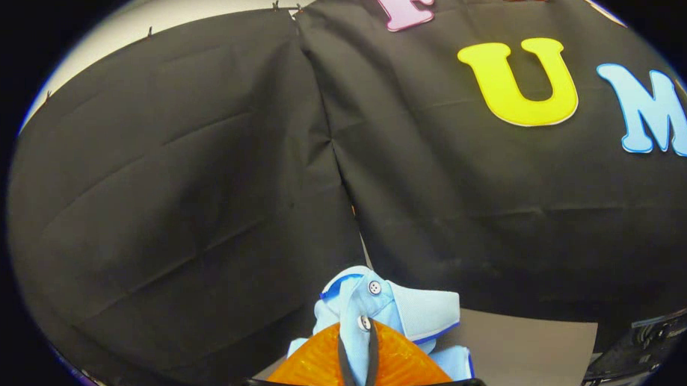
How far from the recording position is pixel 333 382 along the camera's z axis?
0.064 m

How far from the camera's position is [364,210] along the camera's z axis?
31.58 inches

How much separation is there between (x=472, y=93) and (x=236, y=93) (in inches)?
27.06

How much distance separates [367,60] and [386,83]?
0.121m

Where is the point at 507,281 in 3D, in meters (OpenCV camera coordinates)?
(0.550, 0.326, 0.634)

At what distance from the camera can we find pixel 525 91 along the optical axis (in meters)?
0.471

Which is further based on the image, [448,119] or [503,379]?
[448,119]

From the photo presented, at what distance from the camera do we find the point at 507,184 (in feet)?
1.912

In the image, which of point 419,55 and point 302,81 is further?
point 302,81

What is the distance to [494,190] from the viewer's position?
610 millimetres

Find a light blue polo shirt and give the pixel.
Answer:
(380, 304)

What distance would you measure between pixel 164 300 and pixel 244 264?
28.8cm

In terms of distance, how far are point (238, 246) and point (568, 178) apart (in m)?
0.947

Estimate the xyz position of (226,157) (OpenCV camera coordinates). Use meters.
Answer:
(-0.330, -0.122, 0.632)

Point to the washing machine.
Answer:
(629, 364)

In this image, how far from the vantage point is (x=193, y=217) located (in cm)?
56.9

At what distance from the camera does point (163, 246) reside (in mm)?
508

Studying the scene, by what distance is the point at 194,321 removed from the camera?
0.523 meters

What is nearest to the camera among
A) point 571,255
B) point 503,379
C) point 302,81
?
point 503,379
